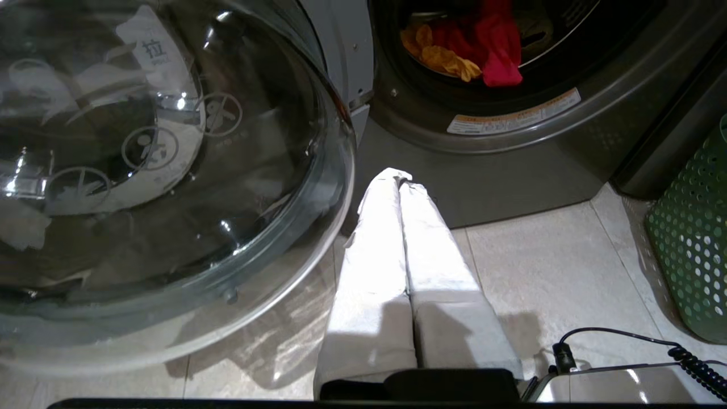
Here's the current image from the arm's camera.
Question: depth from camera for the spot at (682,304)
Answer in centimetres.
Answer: I'd estimate 73.2 centimetres.

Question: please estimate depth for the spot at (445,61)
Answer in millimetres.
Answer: The depth is 685 millimetres.

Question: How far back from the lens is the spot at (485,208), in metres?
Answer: The camera is 0.844 metres from the spot at (485,208).

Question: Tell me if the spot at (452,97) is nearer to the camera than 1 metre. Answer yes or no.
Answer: yes

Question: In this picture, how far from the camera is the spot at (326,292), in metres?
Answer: Close to 0.848 metres.

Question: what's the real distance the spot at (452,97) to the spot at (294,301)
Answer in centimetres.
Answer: Looks like 54.6 centimetres.

